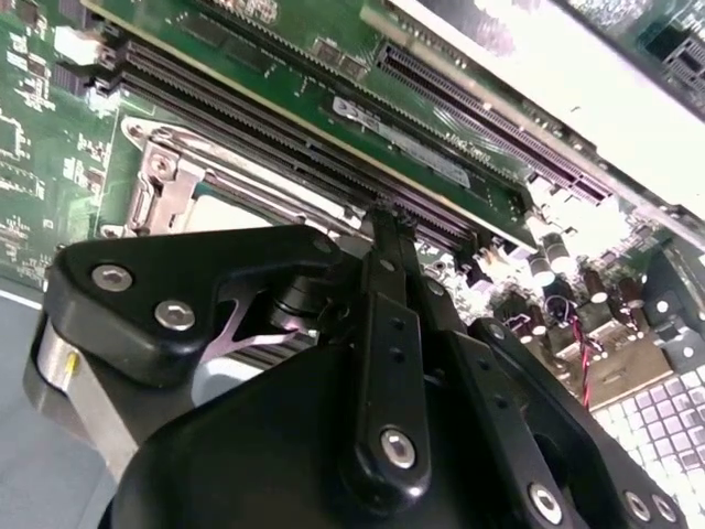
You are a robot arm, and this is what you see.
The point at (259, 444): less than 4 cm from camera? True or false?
False.
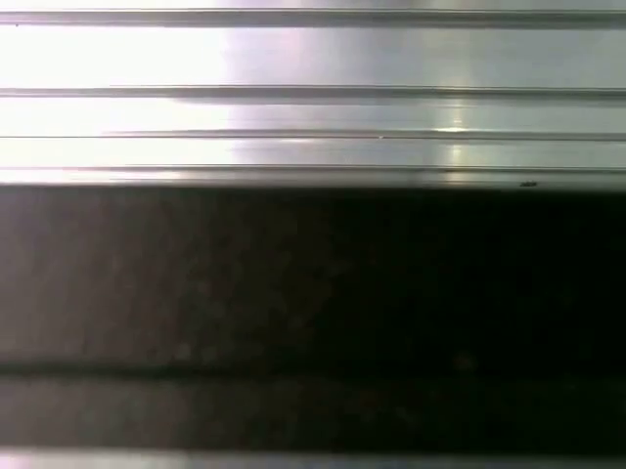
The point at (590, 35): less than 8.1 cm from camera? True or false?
False.
